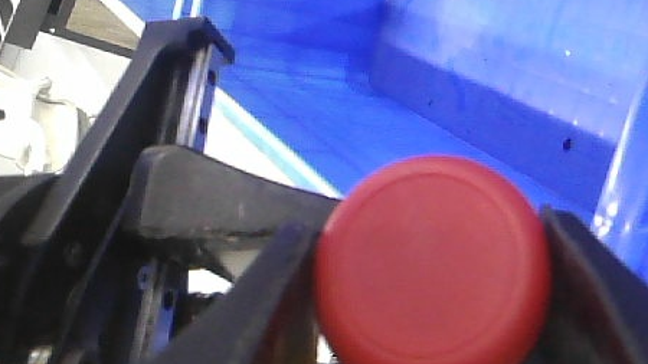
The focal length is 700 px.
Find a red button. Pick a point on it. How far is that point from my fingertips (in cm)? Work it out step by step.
Where the fingertips would meet: at (428, 270), depth ≈ 11.7 cm
Red button: at (434, 274), depth ≈ 9.8 cm
Ahead = object depth − fingertip depth = 9.8 − 11.7 = -1.9 cm
Right of the fingertips ≈ 0.1 cm
Down from the fingertips ≈ -0.5 cm
Straight-line distance = √(ahead² + right² + down²) = √((-1.9)² + 0.1² + (-0.5)²) = 2.0 cm
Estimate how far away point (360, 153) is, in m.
0.412
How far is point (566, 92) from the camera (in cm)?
43.8
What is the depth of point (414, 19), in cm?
58.3
